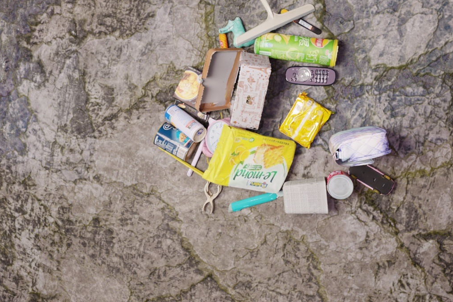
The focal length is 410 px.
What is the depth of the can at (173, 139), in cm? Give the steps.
Opposite edges: (157, 130), (195, 150)
Physical span across the line of sight ≈ 12.4 cm
Span in the image = √((195 − 157)² + (150 − 130)²) = 43 px
Distance = focal length × physical span / span in the image = 410 × 12.4 / 43 = 118.2 cm
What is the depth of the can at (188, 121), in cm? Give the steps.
Opposite edges: (166, 108), (204, 137)
Physical span across the line of sight ≈ 13.6 cm
Span in the image = √((204 − 166)² + (137 − 108)²) = 48 px
Distance = focal length × physical span / span in the image = 410 × 13.6 / 48 = 116.2 cm
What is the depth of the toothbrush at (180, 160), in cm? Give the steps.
Opposite edges: (158, 147), (203, 174)
Physical span across the line of sight ≈ 15.4 cm
Span in the image = √((203 − 158)² + (174 − 147)²) = 52 px
Distance = focal length × physical span / span in the image = 410 × 15.4 / 52 = 121.4 cm
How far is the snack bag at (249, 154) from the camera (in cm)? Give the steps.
Opposite edges: (213, 152), (288, 170)
Physical span across the line of sight ≈ 20.8 cm
Span in the image = √((288 − 213)² + (170 − 152)²) = 77 px
Distance = focal length × physical span / span in the image = 410 × 20.8 / 77 = 110.8 cm
